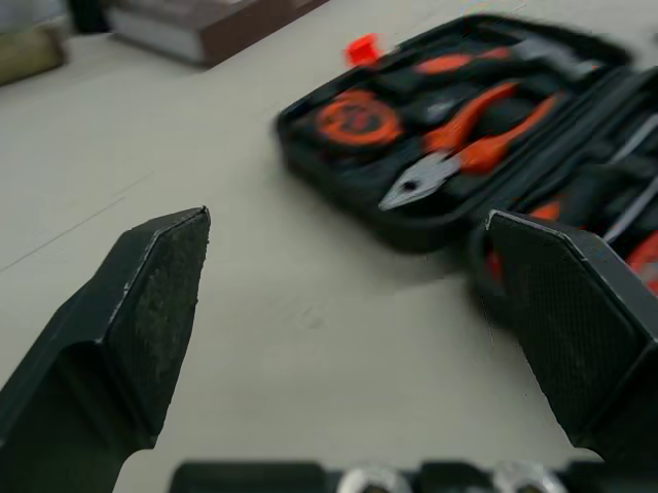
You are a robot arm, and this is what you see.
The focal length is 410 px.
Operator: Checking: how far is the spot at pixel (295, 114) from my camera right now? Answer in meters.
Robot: 0.296 m
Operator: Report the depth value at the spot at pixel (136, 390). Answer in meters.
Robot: 0.062 m
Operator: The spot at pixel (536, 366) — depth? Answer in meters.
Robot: 0.079 m
